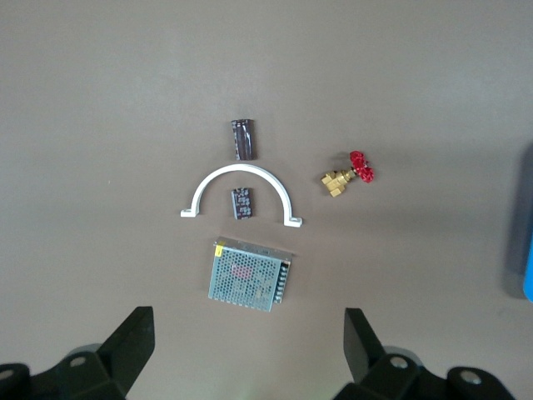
If the white arc-shaped bracket were slid right in the camera's view with the gripper held still, would the two get closer? Answer: no
From the camera's view, does the white arc-shaped bracket add to the count of things on the gripper's right side? Answer: yes
